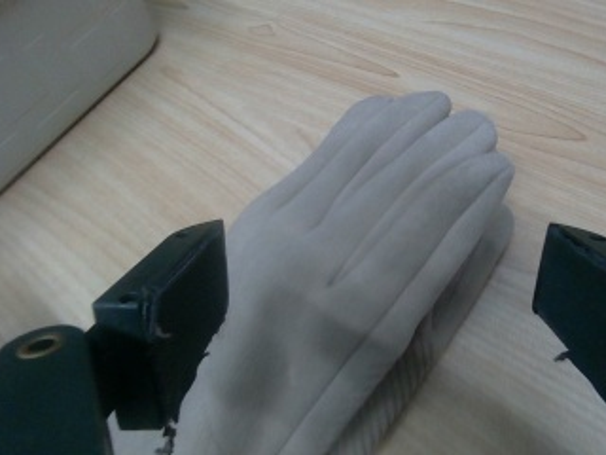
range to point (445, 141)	14.9 centimeters
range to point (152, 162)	23.2 centimeters
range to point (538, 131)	18.1 centimeters
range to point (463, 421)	13.4 centimeters
